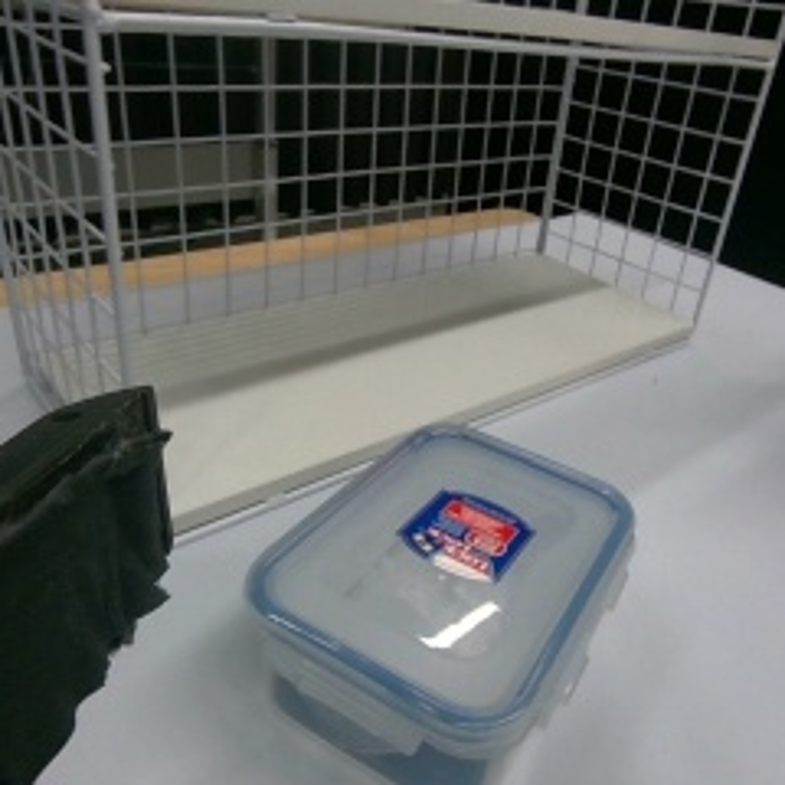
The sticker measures 3.4 cm across.
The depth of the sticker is 23.5 cm.
